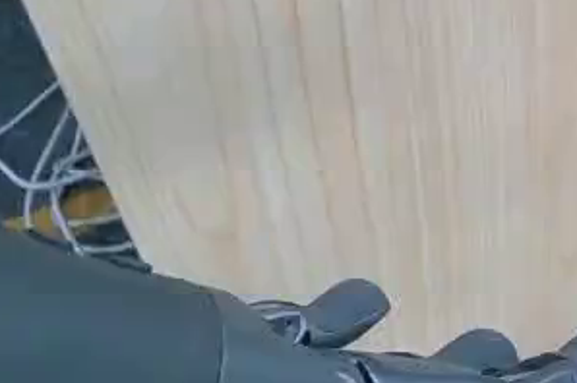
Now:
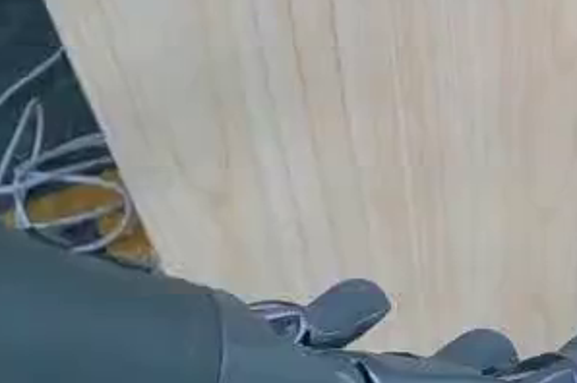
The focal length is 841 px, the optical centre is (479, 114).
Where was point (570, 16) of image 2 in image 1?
out of view
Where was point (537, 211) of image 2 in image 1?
[560, 252]
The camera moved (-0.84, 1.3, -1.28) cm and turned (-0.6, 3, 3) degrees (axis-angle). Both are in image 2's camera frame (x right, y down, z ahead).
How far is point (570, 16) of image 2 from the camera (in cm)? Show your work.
Match in image 1: out of view, so can't triangulate
Depth ≈ 35.9 cm
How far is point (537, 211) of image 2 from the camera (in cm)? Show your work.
Match in image 1: (560, 252)
Lens distortion: small
With the camera's turn undone = (560, 252) rotated by (0.6, -3, -3) degrees = (522, 239)
Disparity in y = 239 − 211 = 28 px
Pixels from centre = 239 − 114 = 125 px
Depth = (focal length × move down − pixels from centre × move ahead) ÷ disparity = (841 × 1.3 − 125 × (-1.28)) ÷ 28 = (1093.3 − (-160)) ÷ 28 = 1253.3 ÷ 28 = 44.8 cm
